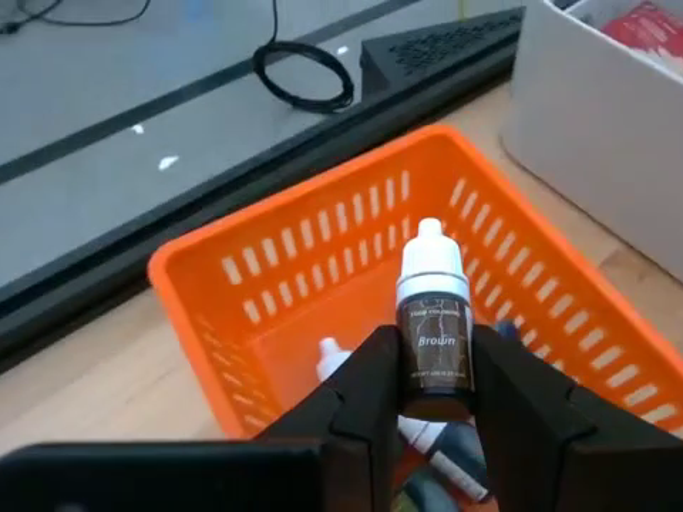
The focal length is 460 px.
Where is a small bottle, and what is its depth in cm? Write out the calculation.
Position in the image: (433, 283)
Opposite edges: (397, 320), (473, 318)
Span in the image = √((473 − 397)² + (320 − 318)²) = 76 px
Actual span ≈ 1.7 cm
Depth = focal length × actual span ÷ span in the image = 460 × 1.7 ÷ 76 = 10.3 cm
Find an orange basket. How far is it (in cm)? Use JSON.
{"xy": [275, 279], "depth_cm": 16.4}
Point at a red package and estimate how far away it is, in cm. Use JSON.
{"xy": [663, 40], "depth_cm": 23.1}
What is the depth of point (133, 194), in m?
1.25
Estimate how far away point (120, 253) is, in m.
0.18
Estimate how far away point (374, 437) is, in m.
0.06
